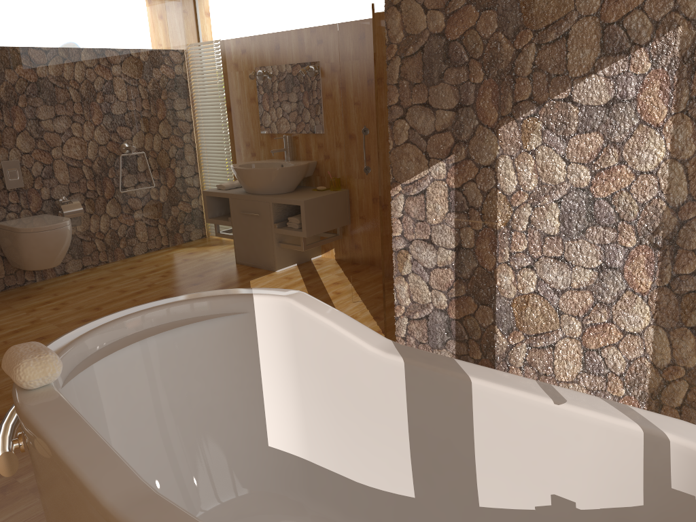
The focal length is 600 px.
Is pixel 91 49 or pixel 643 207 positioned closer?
pixel 643 207

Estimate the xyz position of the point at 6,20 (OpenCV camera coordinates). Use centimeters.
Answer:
(-238, -168, 420)

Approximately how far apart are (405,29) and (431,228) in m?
0.84

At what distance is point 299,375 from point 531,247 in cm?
110

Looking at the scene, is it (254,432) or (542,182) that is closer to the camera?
(254,432)

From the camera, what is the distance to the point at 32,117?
442 cm

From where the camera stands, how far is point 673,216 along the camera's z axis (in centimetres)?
204

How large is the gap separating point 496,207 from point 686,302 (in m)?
0.76

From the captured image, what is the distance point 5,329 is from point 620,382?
3.41 m

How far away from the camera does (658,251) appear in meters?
2.10

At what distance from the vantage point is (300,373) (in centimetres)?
186

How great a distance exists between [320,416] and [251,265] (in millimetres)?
2996

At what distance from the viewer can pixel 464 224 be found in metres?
2.56

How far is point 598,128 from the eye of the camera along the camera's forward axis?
213 cm

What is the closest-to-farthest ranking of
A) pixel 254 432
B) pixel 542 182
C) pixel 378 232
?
1. pixel 254 432
2. pixel 542 182
3. pixel 378 232

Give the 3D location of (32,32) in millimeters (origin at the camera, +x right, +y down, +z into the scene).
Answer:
(-2273, -1647, 4339)

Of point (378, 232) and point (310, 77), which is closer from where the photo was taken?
point (378, 232)

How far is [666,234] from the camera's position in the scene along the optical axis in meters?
2.07

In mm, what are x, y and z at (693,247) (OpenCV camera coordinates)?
(1161, -45, 2024)

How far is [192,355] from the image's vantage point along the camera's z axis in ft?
6.16

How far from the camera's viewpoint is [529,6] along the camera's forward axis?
217 centimetres

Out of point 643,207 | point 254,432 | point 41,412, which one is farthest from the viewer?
point 643,207

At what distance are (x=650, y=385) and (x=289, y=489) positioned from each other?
4.49ft
